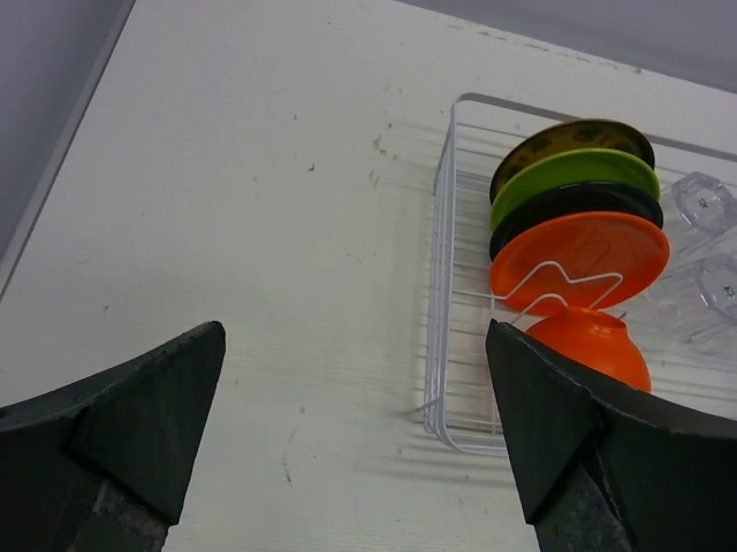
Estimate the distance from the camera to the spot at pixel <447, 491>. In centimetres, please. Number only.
39.2

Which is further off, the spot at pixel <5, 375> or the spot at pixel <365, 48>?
spot at pixel <365, 48>

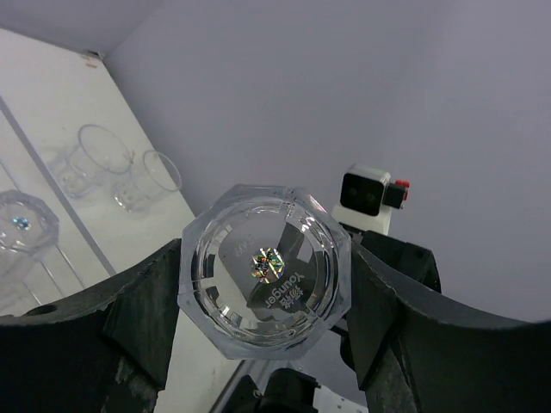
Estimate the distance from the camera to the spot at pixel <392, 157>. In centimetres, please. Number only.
66.9

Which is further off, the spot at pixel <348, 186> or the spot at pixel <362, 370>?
spot at pixel <348, 186>

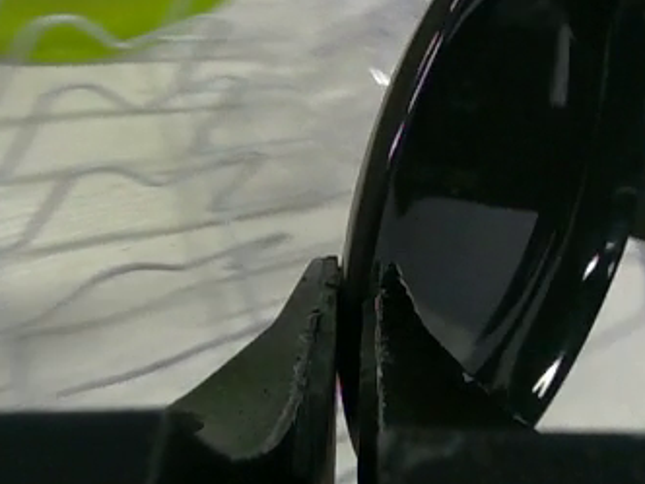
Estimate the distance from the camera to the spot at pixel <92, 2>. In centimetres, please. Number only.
33.1

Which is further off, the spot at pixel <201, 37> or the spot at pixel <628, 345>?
spot at pixel <628, 345>

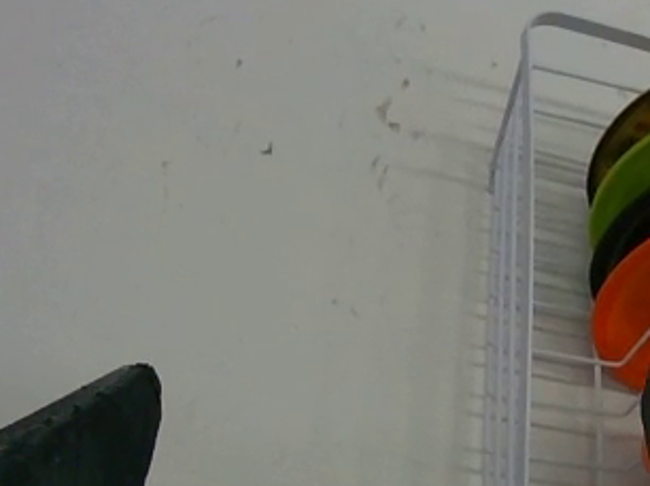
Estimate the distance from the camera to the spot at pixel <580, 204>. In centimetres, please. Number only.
52.2

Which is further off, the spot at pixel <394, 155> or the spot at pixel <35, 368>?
spot at pixel <394, 155>

